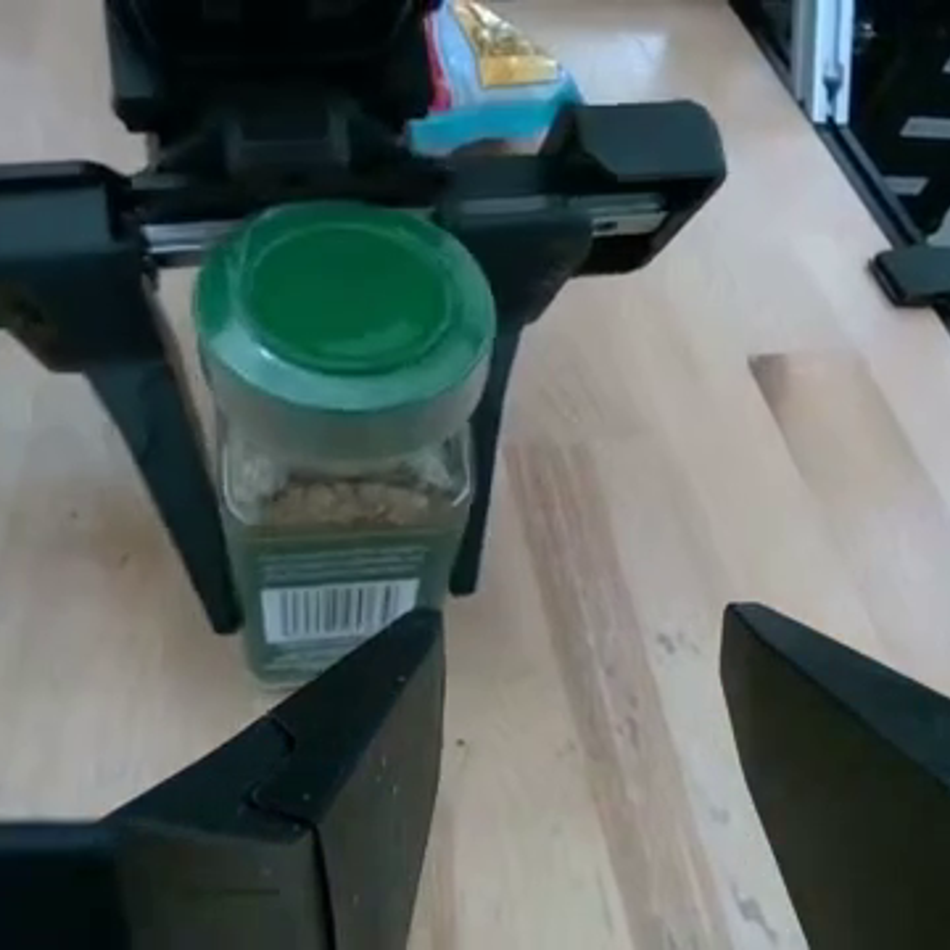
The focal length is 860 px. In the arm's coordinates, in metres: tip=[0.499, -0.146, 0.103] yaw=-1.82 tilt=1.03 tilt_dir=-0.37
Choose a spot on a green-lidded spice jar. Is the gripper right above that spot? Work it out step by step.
Green-lidded spice jar: at (347, 307)
Going straight down, the gripper lands at: (458, 851)
Gap right in the image: about -0.035 m
Gap up in the image: about 0.045 m
Image right, in the arm's axes = (cos(yaw), sin(yaw)) = (cos(-1.82), sin(-1.82)) = (-0.247, -0.969)
Image up, in the arm's axes = (-sin(yaw), cos(yaw)) = (0.969, -0.247)
Move = gap right * image right + gap up * image up = -0.035 * (-0.247, -0.969) + 0.045 * (0.969, -0.247) = (0.052, 0.023) m
Goal = tip + move = (0.499, -0.146) + (0.052, 0.023) = (0.551, -0.123) m
Distance to move = sqrt(0.052^2 + 0.023^2) = 0.057 m
Lined up (within 0.02 m)? 0.057 >= 0.02, so no
